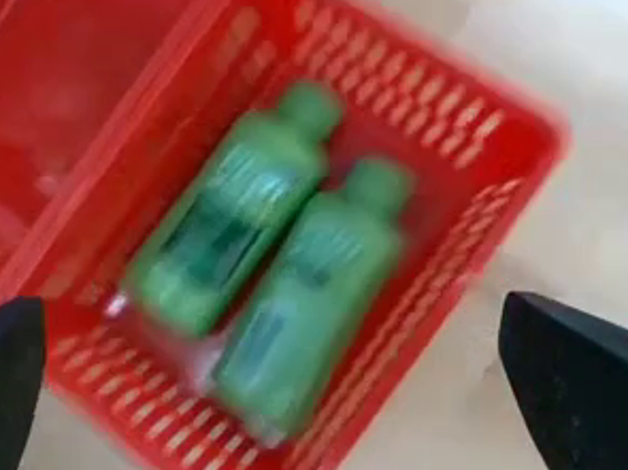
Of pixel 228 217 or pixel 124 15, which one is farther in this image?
pixel 124 15

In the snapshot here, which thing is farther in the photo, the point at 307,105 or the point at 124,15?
the point at 124,15

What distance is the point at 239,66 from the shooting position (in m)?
0.248

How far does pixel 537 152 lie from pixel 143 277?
0.134 metres

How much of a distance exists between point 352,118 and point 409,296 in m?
0.071

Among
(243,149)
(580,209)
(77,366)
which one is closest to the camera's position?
(77,366)

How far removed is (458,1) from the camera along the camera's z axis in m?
0.273

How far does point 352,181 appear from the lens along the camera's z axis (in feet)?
0.800

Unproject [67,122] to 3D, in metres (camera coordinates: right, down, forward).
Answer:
(-0.102, -0.047, 0.275)

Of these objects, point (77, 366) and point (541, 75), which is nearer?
point (77, 366)

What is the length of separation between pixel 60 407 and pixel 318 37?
0.565ft

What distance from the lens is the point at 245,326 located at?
237mm

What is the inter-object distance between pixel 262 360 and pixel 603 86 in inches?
6.25

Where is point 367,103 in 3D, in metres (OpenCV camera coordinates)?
(0.019, -0.049, 0.260)

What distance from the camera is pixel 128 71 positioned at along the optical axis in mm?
275

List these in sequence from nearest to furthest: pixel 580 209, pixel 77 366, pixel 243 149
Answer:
pixel 77 366
pixel 243 149
pixel 580 209

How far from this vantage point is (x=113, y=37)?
277 millimetres

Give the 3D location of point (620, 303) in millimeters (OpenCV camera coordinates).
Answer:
(106, 24, 258)

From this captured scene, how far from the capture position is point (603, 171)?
10.35 inches

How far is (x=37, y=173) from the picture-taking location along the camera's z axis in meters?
0.274

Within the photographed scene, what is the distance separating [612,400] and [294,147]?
16.8cm

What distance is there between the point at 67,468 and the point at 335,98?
17.6 cm

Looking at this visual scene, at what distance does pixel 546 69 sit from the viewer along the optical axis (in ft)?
0.878
